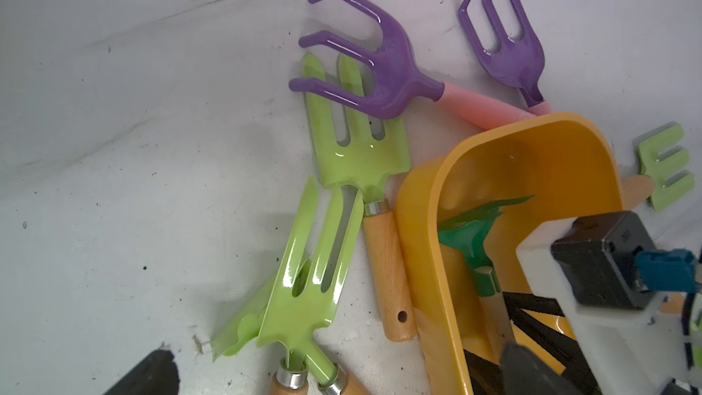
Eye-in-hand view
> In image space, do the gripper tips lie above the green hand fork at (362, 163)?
No
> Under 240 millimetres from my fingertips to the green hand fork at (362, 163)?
Yes
